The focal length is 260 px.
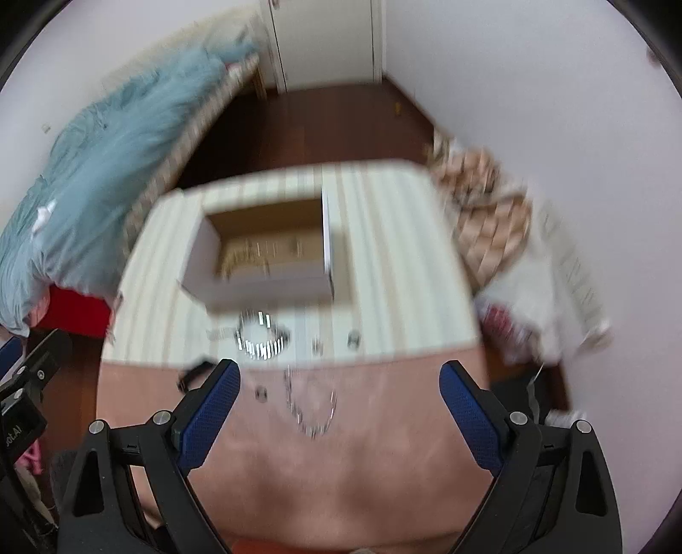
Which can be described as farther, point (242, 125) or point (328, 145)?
point (242, 125)

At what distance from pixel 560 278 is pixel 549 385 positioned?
0.328 m

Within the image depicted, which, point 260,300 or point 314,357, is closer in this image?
point 314,357

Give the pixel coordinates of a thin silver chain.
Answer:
(313, 430)

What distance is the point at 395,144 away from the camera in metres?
1.235

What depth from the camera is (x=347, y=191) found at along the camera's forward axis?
0.413m

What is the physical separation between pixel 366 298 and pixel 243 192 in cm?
30.5

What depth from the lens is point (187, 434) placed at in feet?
0.203

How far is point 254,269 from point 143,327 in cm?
20.6

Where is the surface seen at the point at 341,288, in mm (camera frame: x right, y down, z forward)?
(2, -2, 330)

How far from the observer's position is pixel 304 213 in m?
0.351

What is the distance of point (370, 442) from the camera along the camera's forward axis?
0.791 feet

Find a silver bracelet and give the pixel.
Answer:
(261,336)

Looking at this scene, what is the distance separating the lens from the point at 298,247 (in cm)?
36.3

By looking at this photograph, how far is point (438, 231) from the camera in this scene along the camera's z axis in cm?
36.4

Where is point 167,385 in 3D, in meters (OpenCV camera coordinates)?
(-0.229, 0.127, 0.279)

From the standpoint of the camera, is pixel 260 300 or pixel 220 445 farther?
pixel 260 300

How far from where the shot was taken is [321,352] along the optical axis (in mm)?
292

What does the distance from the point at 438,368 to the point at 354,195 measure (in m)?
0.291
